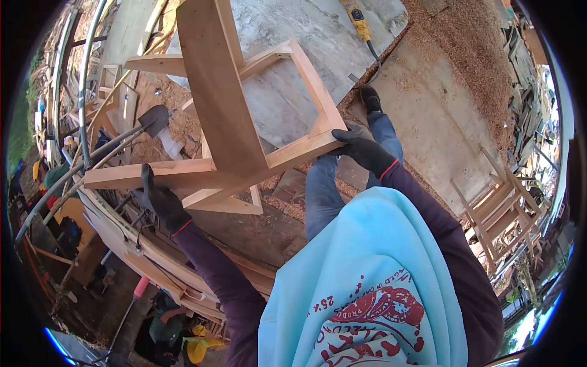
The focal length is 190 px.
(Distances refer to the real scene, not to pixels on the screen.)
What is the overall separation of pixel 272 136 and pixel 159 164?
579mm

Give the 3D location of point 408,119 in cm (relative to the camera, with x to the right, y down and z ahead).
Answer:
(74.2, -40.1, 101.0)

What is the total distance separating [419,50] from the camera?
735 millimetres

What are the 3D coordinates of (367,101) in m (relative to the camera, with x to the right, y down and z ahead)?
(0.424, -0.463, 0.962)

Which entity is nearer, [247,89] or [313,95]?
[313,95]

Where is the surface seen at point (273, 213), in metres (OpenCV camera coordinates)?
(-0.172, 0.266, 1.508)

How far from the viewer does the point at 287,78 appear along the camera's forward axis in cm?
68.5

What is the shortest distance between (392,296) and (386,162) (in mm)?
319

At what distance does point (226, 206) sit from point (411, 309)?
0.613 metres

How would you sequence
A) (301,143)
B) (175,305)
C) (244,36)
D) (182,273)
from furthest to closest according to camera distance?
(175,305), (182,273), (244,36), (301,143)

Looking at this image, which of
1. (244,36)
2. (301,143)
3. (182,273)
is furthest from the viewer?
(182,273)

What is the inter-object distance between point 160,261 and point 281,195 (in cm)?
98.9

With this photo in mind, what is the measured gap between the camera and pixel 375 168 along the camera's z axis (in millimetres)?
399

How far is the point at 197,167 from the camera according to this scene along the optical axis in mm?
364

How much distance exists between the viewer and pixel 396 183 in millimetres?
351

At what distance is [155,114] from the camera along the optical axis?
1265 mm

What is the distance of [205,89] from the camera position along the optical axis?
18.4 centimetres

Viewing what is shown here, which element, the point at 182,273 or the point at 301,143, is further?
the point at 182,273

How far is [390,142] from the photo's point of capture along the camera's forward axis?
702mm

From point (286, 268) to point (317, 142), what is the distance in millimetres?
312

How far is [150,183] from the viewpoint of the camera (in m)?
0.287

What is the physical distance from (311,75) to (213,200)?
485 millimetres

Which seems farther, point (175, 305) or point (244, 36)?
point (175, 305)
